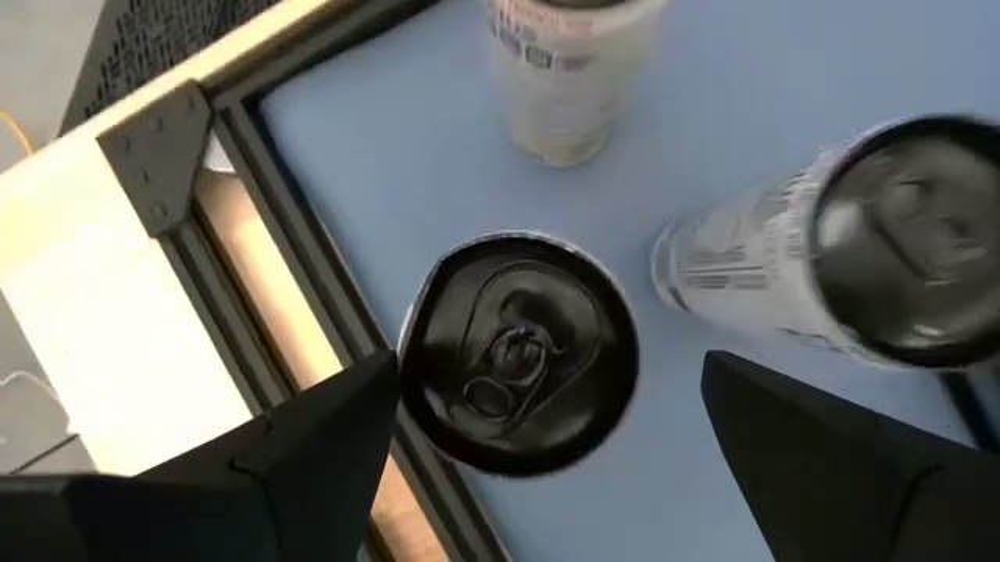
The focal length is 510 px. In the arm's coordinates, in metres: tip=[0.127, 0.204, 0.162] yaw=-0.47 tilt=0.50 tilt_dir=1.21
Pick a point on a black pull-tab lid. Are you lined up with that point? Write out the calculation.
Black pull-tab lid: at (519, 345)
Spot straight below the gripper: (551, 372)
Error right in the picture ≈ -0.006 m
Error up in the picture ≈ 0.006 m
Picture right, in the arm's axes = (cos(yaw), sin(yaw)) = (cos(-0.47), sin(-0.47)) = (0.892, -0.453)
Picture up, in the arm's axes = (-sin(yaw), cos(yaw)) = (0.453, 0.892)
Move = error right × picture right + error up × picture up = -0.006 × (0.892, -0.453) + 0.006 × (0.453, 0.892) = (-0.003, 0.008) m
Target = tip + move = (0.127, 0.204) + (-0.003, 0.008) = (0.124, 0.212) m
Length of the move = √((-0.003)² + 0.008²) = 0.009 m
Lined up (within 0.02 m)? 0.009 < 0.02, so yes
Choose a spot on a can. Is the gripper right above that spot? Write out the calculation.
Can: at (846, 258)
Spot straight below the gripper: (551, 372)
Error right in the picture ≈ 0.063 m
Error up in the picture ≈ 0.023 m
Picture right, in the arm's axes = (cos(yaw), sin(yaw)) = (cos(-0.47), sin(-0.47)) = (0.892, -0.453)
Picture up, in the arm's axes = (-sin(yaw), cos(yaw)) = (0.453, 0.892)
Move = error right × picture right + error up × picture up = 0.063 × (0.892, -0.453) + 0.023 × (0.453, 0.892) = (0.067, -0.008) m
Target = tip + move = (0.127, 0.204) + (0.067, -0.008) = (0.194, 0.196) m
Length of the move = √(0.067² + (-0.008)²) = 0.067 m
Lined up (within 0.02 m)? 0.067 ≥ 0.02, so no
